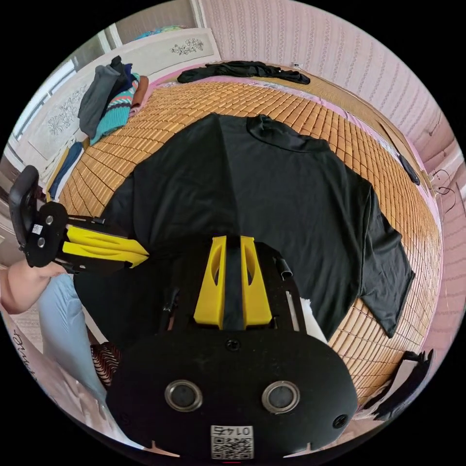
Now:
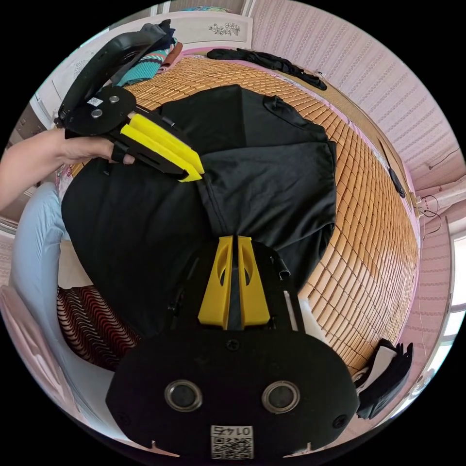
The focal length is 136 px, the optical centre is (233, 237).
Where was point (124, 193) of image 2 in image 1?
[124, 291]
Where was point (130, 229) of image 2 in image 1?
[141, 326]
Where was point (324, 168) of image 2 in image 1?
[337, 203]
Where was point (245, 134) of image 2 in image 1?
[234, 186]
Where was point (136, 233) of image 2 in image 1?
[147, 331]
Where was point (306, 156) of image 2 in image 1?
[313, 194]
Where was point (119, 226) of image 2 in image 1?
[131, 323]
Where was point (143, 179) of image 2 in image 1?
[137, 276]
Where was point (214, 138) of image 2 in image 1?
[198, 205]
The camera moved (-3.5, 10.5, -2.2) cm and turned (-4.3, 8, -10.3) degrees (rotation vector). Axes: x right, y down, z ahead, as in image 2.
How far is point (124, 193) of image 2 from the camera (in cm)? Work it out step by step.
Match in image 1: (124, 291)
Lens distortion: too large to triangulate
Depth ≈ 16.2 cm
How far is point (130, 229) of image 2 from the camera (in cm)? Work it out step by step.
Match in image 1: (141, 326)
Lens distortion: too large to triangulate
Depth ≈ 15.8 cm
